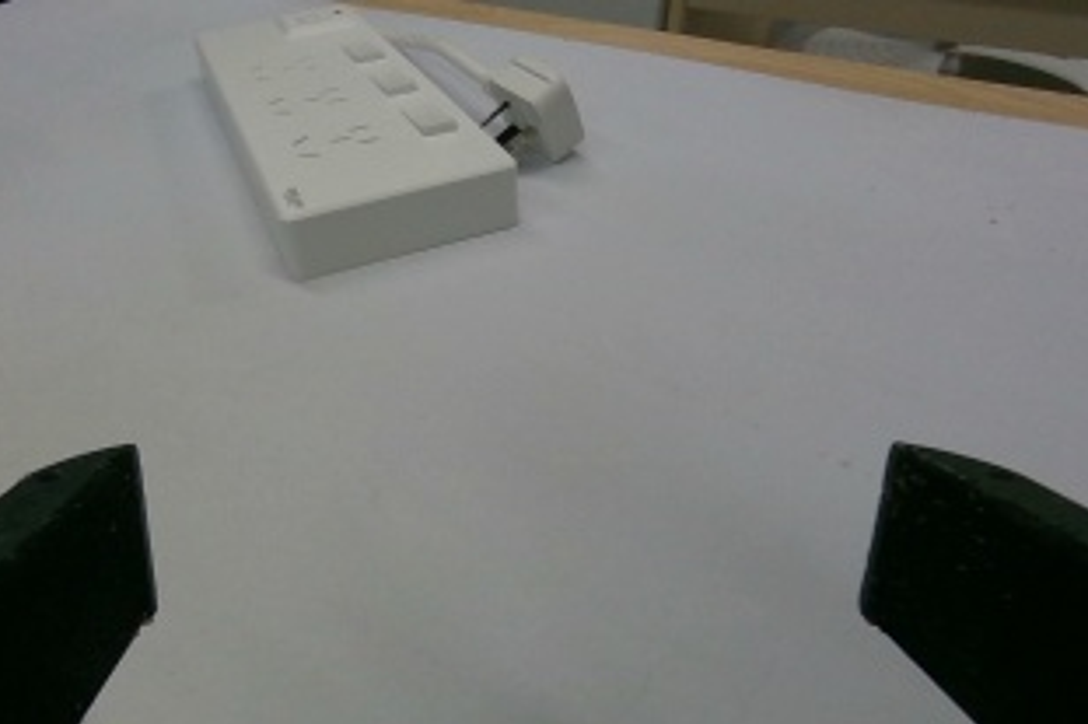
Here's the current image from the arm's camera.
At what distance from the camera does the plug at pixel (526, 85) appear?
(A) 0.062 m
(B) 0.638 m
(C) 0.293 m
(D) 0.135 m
C
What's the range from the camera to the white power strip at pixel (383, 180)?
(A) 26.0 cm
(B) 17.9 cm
A
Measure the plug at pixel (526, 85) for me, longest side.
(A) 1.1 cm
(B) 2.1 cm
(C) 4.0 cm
C
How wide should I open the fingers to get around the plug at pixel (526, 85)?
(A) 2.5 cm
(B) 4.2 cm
A
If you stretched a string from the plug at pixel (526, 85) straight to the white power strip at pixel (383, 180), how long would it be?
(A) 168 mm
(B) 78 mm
B
